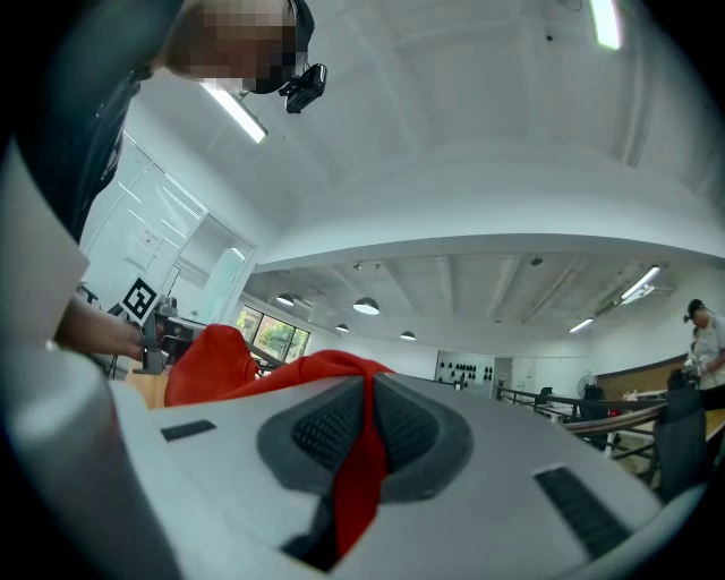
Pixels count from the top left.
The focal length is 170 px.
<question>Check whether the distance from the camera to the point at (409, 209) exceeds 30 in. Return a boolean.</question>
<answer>true</answer>
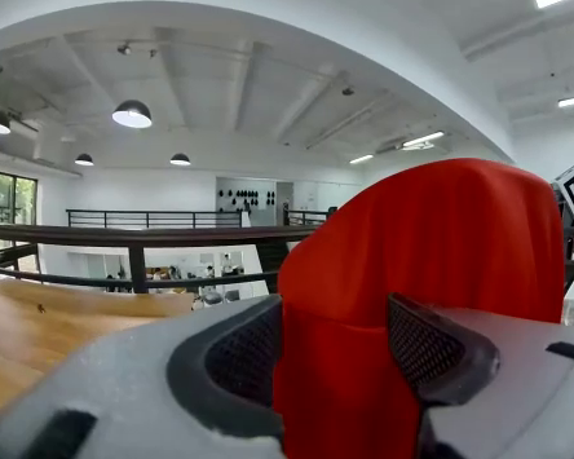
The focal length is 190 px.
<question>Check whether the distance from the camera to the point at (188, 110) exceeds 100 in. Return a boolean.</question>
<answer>true</answer>
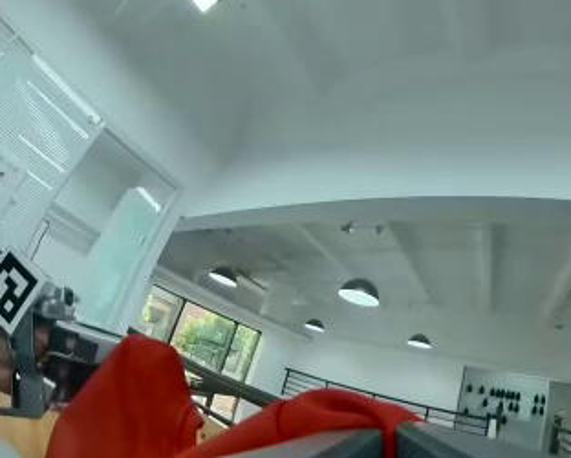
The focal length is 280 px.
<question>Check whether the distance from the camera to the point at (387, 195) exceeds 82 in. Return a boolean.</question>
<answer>false</answer>
